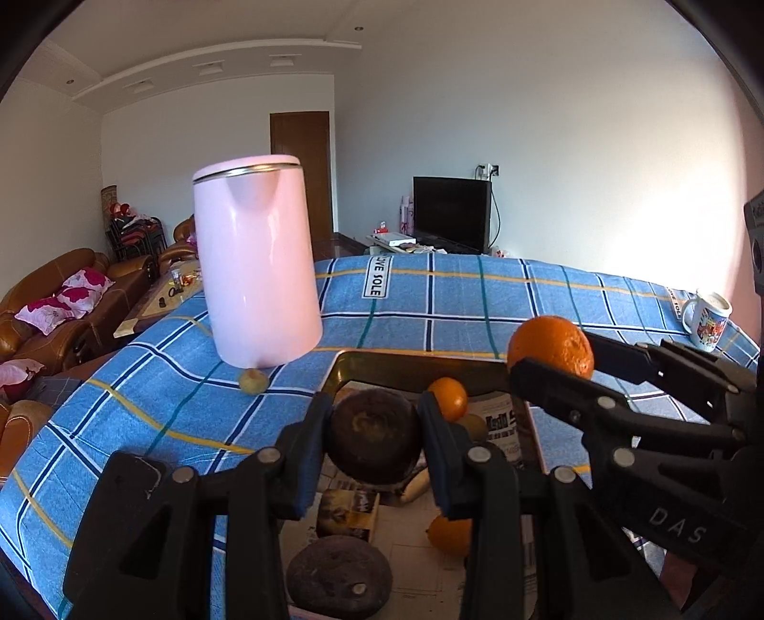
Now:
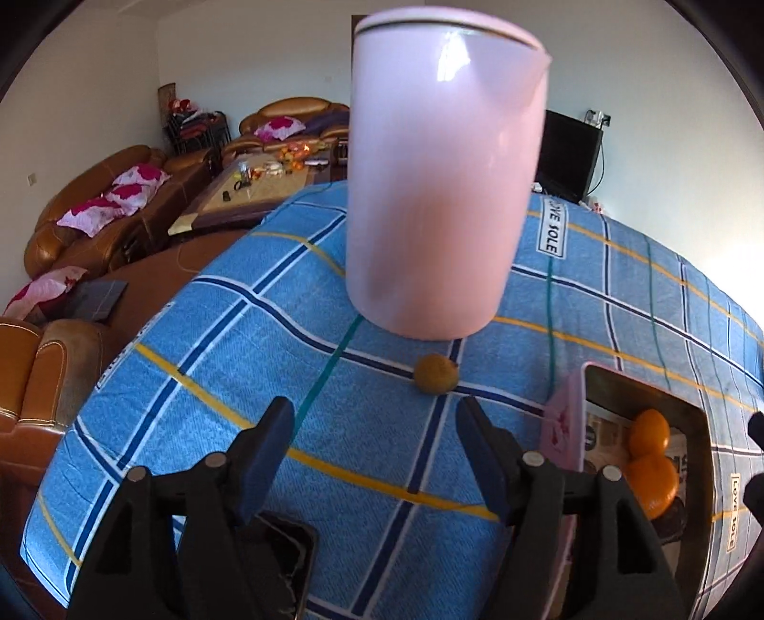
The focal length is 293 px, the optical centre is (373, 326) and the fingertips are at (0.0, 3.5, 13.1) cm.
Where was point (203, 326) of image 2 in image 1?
[126, 365]
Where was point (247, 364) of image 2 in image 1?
[149, 386]
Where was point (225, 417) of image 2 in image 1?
[134, 412]
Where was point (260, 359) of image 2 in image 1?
[157, 384]
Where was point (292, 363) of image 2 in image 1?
[175, 387]
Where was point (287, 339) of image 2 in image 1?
[174, 375]
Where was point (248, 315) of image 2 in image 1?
[152, 360]
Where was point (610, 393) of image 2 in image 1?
[370, 371]
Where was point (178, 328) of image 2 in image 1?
[113, 367]
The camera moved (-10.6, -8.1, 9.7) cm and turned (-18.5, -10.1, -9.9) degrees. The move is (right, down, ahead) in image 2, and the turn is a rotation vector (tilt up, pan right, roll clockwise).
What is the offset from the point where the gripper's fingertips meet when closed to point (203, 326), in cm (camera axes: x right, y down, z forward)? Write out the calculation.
Match in image 1: (126, 365)
Lens distortion: large, but it mostly cancels out here
Corrected for the turn = (126, 365) rotated by (18.5, 10.1, 9.9) degrees = (203, 235)
Shift in y = 235 - 326 = -91 px
Pixels from centre = 235 - 326 = -91 px
Depth = (focal length * move down - pixels from centre * move ahead) / shift = (293 * (-8.1) - (-91) * 9.7) / (-91) = (-2373.3 - (-882.7)) / (-91) = -1490.6 / (-91) = 16.4 cm
Right of the camera: about -10.9 cm
Down from the camera: about 0.0 cm
From the fingertips = (right, down, depth) - fingertips = (-10.9, 0.0, 16.4) - (0.0, 3.5, 13.1) = (-10.9, -3.5, 3.3) cm
Between the fingers? no
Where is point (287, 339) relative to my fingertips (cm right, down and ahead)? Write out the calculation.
Match in image 1: (174, 375)
Lens distortion: large, but it mostly cancels out here
Corrected for the turn = (174, 375) rotated by (18.5, 10.1, 9.9) degrees = (243, 252)
Shift in y = 252 - 339 = -87 px
Pixels from centre = 252 - 326 = -74 px
Depth = (focal length * move down - pixels from centre * move ahead) / shift = (293 * (-8.1) - (-74) * 9.7) / (-87) = (-2373.3 - (-717.8)) / (-87) = -1655.5 / (-87) = 19.0 cm
Right of the camera: about -5.8 cm
Down from the camera: about 0.9 cm
From the fingertips = (right, down, depth) - fingertips = (-5.8, 0.9, 19.0) - (0.0, 3.5, 13.1) = (-5.8, -2.6, 5.9) cm
Between the fingers? no
